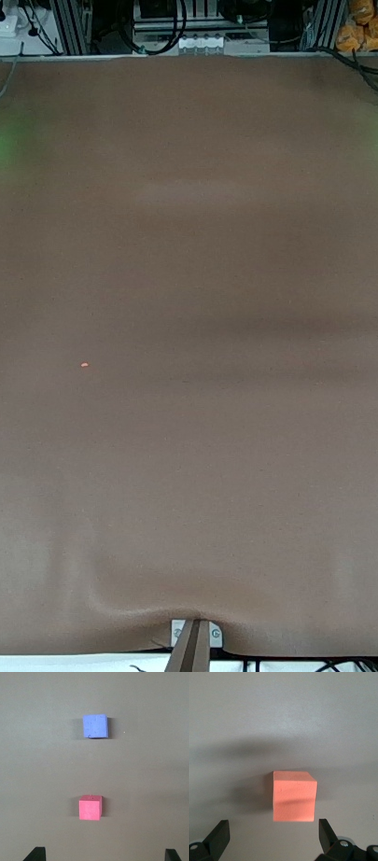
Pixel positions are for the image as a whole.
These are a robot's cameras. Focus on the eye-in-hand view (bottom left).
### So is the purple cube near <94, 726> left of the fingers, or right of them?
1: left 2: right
1

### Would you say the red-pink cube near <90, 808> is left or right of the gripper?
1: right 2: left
2

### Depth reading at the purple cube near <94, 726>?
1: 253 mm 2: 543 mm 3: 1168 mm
2

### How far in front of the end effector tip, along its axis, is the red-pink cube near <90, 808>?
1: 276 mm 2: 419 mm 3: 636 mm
2

